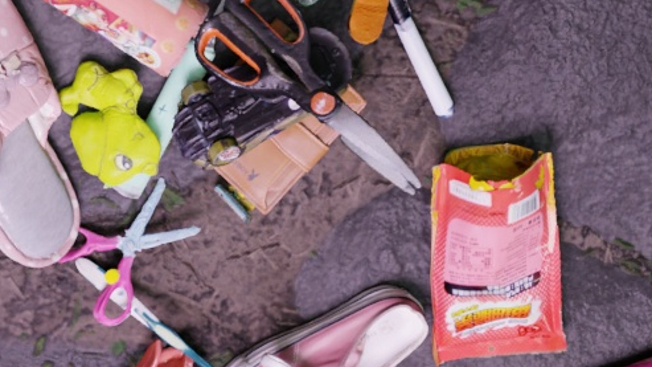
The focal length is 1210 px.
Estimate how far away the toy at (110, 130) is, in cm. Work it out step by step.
Edges: (89, 60), (135, 199)
Physical span parallel to the image plane ≈ 12.0 cm
Span in the image = √((135 − 89)² + (199 − 60)²) = 146 px
Distance from the camera = focal length × physical span ÷ span in the image = 1210 × 12.0 ÷ 146 = 99.5 cm
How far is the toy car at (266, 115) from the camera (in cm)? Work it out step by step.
Edges: (177, 147), (341, 41)
Physical span parallel to the image plane ≈ 15.7 cm
Span in the image = √((341 − 177)² + (147 − 41)²) = 195 px
Distance from the camera = focal length × physical span ÷ span in the image = 1210 × 15.7 ÷ 195 = 97.4 cm
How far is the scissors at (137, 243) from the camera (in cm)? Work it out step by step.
Edges: (92, 310), (199, 230)
Physical span parallel to the image plane ≈ 11.4 cm
Span in the image = √((199 − 92)² + (310 − 230)²) = 134 px
Distance from the camera = focal length × physical span ÷ span in the image = 1210 × 11.4 ÷ 134 = 102.9 cm
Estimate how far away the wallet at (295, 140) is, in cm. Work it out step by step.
Edges: (349, 51), (236, 215)
Physical span parallel to the image plane ≈ 16.7 cm
Span in the image = √((349 − 236)² + (215 − 51)²) = 199 px
Distance from the camera = focal length × physical span ÷ span in the image = 1210 × 16.7 ÷ 199 = 101.5 cm
